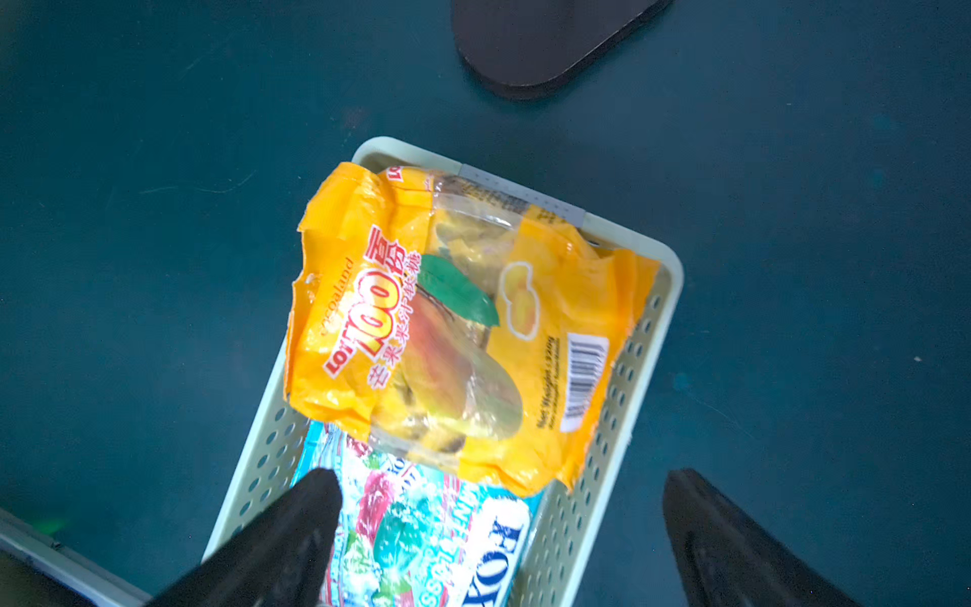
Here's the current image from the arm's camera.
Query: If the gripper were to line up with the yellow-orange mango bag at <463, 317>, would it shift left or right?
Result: left
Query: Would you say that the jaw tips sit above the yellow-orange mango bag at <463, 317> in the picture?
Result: no
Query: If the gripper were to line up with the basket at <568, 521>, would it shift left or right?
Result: right
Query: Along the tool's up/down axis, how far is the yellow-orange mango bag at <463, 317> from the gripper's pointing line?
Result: up 0.6 cm
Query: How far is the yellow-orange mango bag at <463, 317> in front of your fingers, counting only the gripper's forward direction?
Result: about 8.1 cm
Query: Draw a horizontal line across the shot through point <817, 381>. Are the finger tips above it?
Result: no
